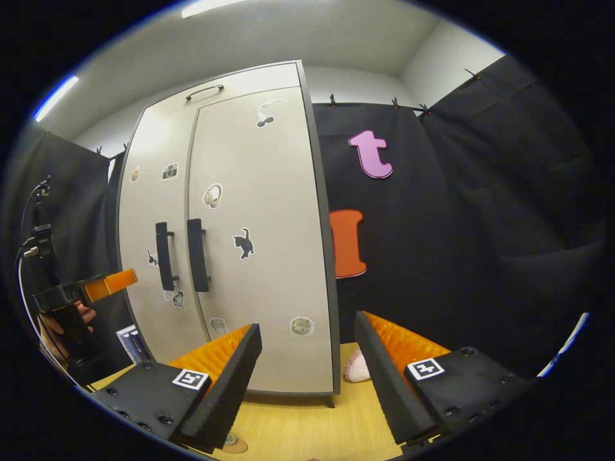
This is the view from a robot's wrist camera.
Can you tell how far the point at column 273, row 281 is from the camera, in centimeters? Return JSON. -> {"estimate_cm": 34.1}
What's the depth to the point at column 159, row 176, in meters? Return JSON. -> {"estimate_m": 0.362}
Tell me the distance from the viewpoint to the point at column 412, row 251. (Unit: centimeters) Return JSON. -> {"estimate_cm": 86.1}
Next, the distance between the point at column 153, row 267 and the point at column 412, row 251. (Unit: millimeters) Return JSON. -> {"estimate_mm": 972}
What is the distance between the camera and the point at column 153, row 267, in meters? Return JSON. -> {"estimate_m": 0.353}
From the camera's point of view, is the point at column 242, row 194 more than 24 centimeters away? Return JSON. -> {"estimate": true}
